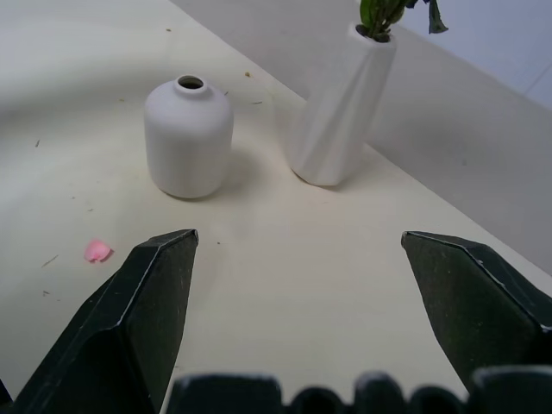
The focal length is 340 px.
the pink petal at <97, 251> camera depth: 25.6cm
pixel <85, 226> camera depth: 26.8cm
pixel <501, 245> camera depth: 36.3cm
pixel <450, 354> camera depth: 7.9cm
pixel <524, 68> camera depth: 59.1cm
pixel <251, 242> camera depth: 29.6cm
